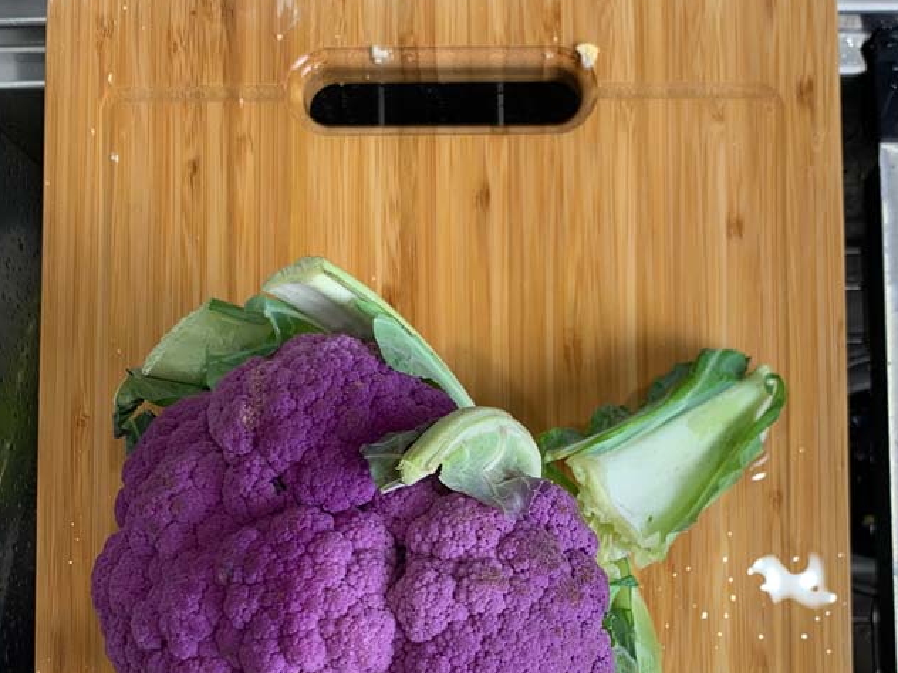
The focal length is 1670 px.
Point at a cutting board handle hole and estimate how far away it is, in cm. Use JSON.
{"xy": [442, 91], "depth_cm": 53.8}
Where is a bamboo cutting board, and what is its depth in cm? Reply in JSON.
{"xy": [537, 344], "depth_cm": 50.8}
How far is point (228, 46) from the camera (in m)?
0.511
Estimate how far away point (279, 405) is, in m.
0.432
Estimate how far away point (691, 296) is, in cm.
50.9
